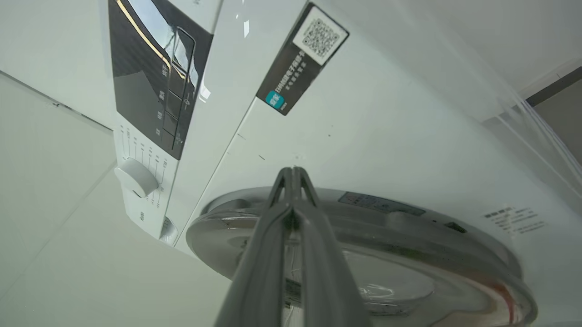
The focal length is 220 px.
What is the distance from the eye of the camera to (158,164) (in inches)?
10.91

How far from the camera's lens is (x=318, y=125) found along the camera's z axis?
0.169 metres

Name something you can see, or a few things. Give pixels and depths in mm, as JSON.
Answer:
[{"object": "control knob", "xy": [136, 177], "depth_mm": 301}, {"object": "door", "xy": [409, 254], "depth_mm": 182}]

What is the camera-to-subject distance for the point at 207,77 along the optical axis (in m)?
0.172

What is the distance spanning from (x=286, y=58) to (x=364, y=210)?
0.493 feet

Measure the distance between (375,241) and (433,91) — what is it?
121mm

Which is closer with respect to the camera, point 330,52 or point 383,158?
point 330,52

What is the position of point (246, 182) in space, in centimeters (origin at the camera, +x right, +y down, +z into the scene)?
(-4.5, 2.4, 24.3)

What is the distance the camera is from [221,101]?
7.13 inches

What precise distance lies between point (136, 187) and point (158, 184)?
0.028 metres

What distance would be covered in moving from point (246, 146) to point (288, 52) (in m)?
0.094

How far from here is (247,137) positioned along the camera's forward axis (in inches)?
7.81

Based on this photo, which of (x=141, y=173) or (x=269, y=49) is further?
(x=141, y=173)

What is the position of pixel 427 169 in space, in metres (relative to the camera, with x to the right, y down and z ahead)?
(0.106, 0.007, 0.170)

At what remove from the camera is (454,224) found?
202 mm

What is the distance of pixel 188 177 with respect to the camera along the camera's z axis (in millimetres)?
273

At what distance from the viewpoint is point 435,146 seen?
0.155 m

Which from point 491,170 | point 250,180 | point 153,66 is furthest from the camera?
point 250,180
